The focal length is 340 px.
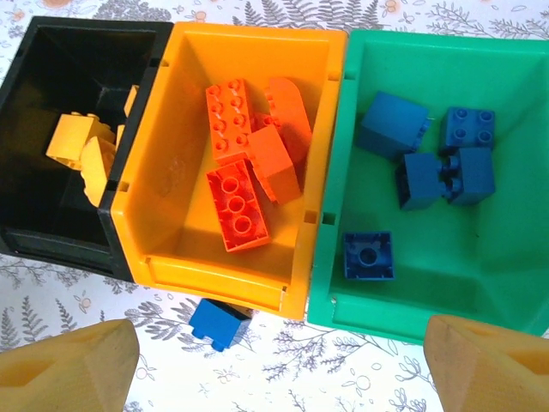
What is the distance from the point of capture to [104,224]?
205 mm

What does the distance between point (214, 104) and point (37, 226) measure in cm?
17.9

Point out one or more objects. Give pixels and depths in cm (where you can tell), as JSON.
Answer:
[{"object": "black bin", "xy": [51, 233]}, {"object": "stray blue brick", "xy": [215, 322], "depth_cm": 21.8}]

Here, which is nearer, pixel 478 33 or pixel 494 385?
pixel 494 385

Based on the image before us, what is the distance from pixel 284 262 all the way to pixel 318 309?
5.8 cm

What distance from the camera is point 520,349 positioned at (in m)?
0.07

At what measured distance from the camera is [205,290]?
22.1 centimetres

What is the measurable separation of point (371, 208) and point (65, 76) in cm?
27.5

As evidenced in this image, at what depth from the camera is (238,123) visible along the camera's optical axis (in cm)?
24.8

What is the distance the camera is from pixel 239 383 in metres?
0.23

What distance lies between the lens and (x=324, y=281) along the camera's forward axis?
184 millimetres

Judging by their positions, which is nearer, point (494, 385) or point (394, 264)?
point (494, 385)

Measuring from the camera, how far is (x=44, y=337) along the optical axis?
0.27 m

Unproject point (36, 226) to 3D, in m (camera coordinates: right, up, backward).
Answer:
(-0.199, -0.017, -0.274)

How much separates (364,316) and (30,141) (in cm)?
27.8

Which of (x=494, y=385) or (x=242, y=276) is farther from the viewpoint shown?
(x=242, y=276)

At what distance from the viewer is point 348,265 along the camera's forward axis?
22.1 cm

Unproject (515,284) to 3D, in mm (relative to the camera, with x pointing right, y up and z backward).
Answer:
(132, -43, -182)
